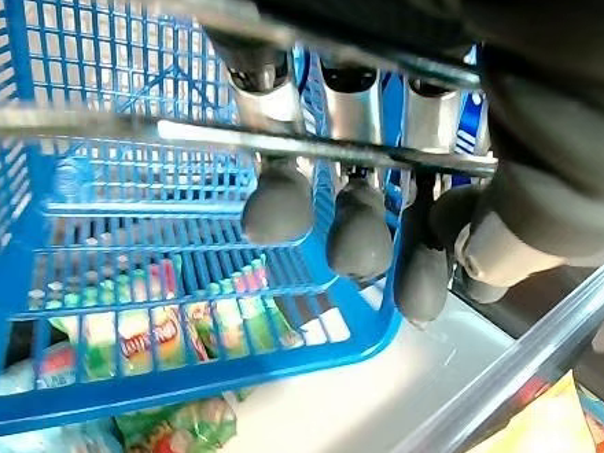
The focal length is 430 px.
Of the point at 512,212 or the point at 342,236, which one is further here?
the point at 342,236

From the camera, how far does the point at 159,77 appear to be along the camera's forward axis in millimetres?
410

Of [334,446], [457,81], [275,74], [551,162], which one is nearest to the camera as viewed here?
[551,162]

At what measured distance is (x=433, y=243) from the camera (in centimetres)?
12.0

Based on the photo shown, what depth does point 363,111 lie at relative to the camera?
129 millimetres

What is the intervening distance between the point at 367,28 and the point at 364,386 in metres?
0.722

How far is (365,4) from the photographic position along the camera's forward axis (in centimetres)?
7.3

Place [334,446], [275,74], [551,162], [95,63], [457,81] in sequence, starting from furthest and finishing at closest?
[334,446] > [95,63] > [275,74] > [457,81] > [551,162]

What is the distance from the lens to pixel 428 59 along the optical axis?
8.4cm

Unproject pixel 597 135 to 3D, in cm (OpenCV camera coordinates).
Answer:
(3.9, -1.2, 5.5)

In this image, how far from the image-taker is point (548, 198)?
0.222 feet

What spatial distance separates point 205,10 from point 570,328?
527 mm

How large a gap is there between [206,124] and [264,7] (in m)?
0.030

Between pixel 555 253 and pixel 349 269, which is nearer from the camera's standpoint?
pixel 555 253

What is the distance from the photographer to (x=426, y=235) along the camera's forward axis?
0.398ft

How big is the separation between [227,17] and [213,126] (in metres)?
0.026

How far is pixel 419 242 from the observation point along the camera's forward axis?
12.2 cm

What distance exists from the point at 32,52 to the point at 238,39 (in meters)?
0.346

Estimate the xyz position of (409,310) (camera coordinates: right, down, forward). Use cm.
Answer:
(3.1, 2.5, 12.1)

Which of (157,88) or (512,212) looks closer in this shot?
(512,212)

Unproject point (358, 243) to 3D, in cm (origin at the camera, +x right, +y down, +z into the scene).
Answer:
(1.6, 0.5, 11.9)

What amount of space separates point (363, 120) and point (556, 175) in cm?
7.3

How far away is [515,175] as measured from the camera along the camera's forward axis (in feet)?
0.233
